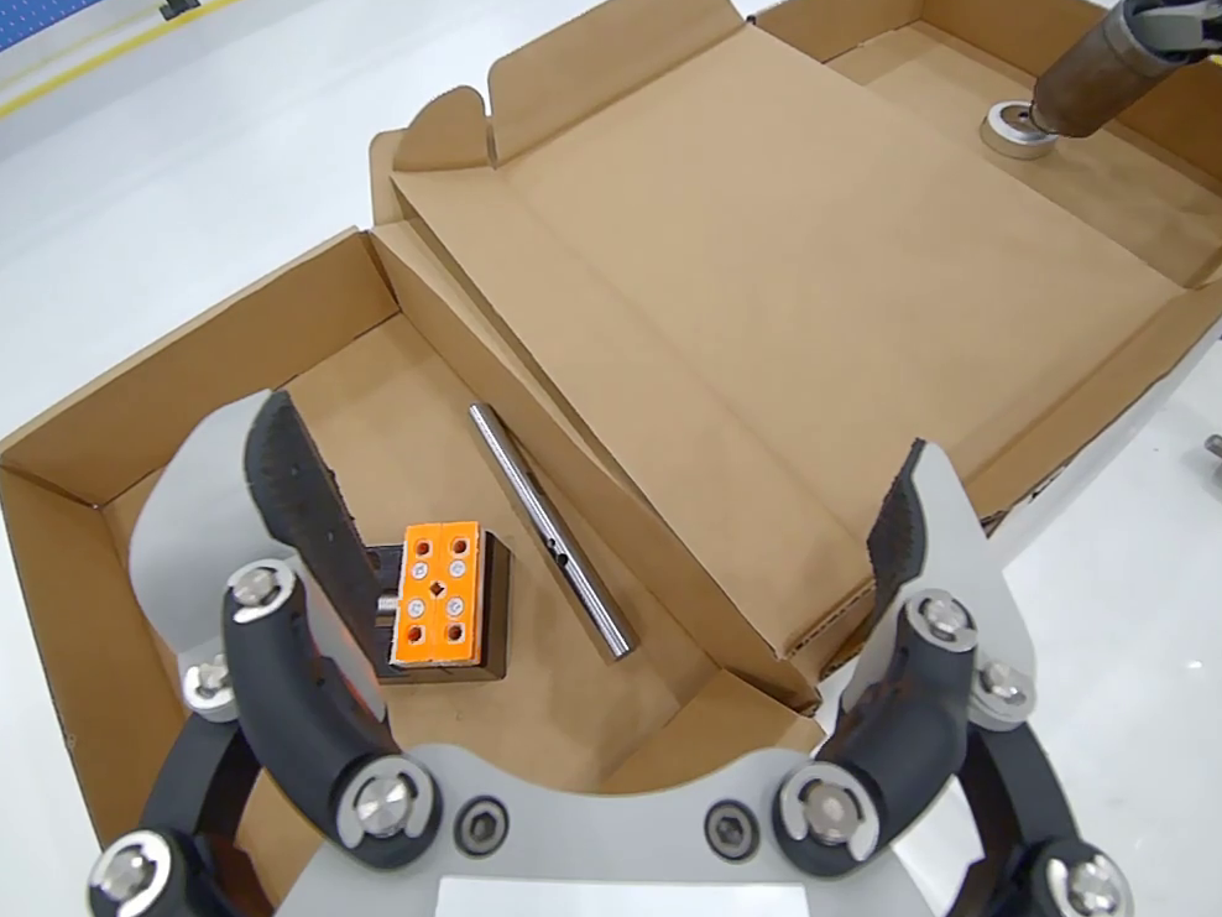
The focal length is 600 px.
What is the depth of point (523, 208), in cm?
34.1
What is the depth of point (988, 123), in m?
0.409
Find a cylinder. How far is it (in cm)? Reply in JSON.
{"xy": [1092, 73], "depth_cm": 33.3}
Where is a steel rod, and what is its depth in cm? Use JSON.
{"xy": [554, 530], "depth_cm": 28.6}
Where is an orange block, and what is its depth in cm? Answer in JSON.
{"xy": [437, 595], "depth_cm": 23.7}
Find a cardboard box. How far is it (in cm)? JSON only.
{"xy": [772, 243], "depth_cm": 30.6}
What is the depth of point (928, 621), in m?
0.083
